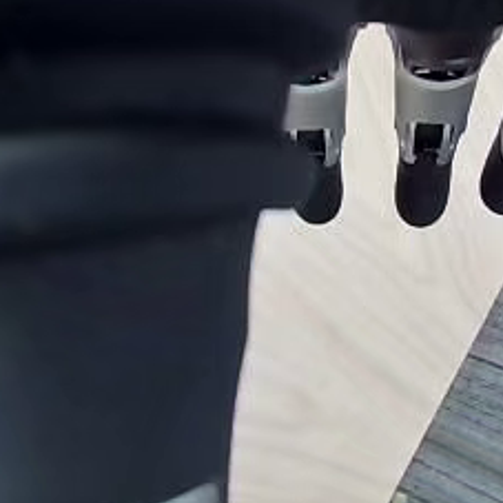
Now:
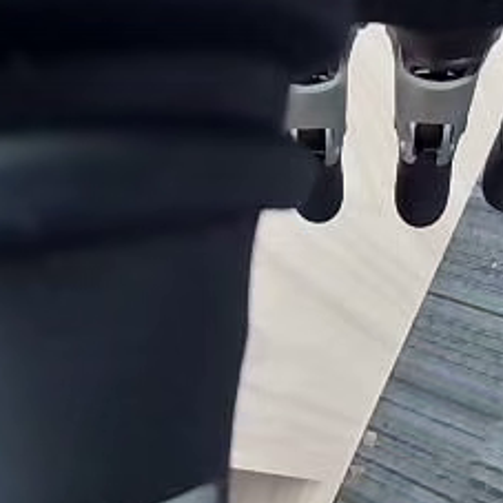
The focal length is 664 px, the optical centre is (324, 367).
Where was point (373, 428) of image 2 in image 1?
[403, 490]
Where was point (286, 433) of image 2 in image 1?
[316, 496]
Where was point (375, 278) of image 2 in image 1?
[421, 341]
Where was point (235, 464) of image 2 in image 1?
out of view
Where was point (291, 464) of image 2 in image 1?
out of view
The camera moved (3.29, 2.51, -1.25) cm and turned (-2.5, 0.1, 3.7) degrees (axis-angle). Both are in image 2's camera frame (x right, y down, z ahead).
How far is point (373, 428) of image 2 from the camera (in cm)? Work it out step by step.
Match in image 1: (403, 490)
Lens distortion: small
With the camera's turn undone = (403, 490) rotated by (2.5, -0.1, -3.7) degrees = (408, 455)
Shift in x = 408 - 373 = 35 px
Pixels from centre = 408 - 324 = 84 px
Depth = (focal length * move right - pixels from centre * move ahead) / shift = (664 * 3.29 - 84 * (-1.25)) / 35 = (2184.56 - (-105)) / 35 = 2289.56 / 35 = 65.4 cm
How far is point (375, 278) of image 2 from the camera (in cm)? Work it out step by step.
Match in image 1: (421, 341)
Lens distortion: small
With the camera's turn undone = (421, 341) rotated by (2.5, -0.1, -3.7) degrees = (417, 306)
Shift in x = 417 - 375 = 42 px
Pixels from centre = 417 - 324 = 93 px
Depth = (focal length * move right - pixels from centre * move ahead) / shift = (664 * 3.29 - 93 * (-1.25)) / 42 = (2184.56 - (-116.25)) / 42 = 2300.81 / 42 = 54.8 cm
